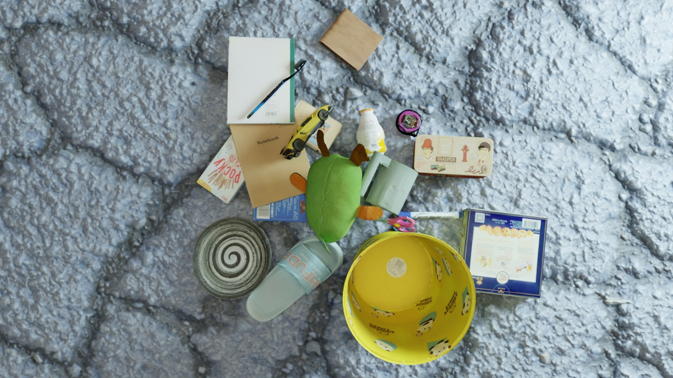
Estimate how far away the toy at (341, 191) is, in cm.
99.6
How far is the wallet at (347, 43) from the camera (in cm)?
110.8
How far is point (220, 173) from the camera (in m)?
1.065
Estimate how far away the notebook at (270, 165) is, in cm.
106.4
